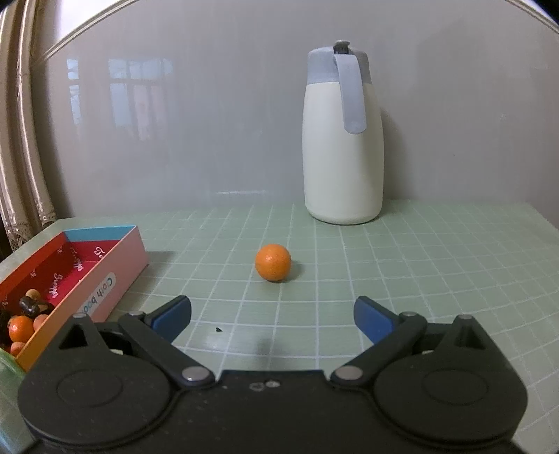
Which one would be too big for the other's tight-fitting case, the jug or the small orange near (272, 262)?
the jug
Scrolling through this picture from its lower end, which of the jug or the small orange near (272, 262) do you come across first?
the small orange
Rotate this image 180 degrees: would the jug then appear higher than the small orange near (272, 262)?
no
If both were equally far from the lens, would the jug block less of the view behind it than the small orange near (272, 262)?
no
